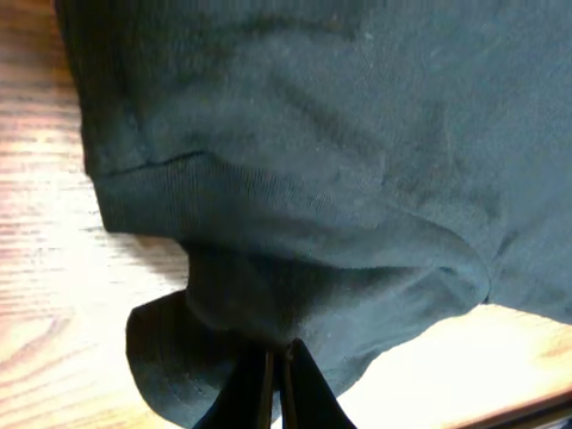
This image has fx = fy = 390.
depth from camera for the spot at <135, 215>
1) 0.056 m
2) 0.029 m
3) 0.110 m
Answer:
3) 0.110 m
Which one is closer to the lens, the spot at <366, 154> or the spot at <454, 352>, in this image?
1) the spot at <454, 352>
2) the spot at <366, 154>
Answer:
2) the spot at <366, 154>
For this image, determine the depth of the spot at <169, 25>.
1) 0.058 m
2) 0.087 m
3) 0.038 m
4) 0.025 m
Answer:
2) 0.087 m
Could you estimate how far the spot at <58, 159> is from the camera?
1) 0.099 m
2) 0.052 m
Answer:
1) 0.099 m
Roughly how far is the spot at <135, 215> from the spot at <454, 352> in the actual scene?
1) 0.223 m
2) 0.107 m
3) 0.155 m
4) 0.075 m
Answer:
1) 0.223 m
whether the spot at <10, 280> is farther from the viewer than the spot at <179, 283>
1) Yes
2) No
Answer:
2) No
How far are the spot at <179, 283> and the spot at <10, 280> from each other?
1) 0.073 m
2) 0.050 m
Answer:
2) 0.050 m
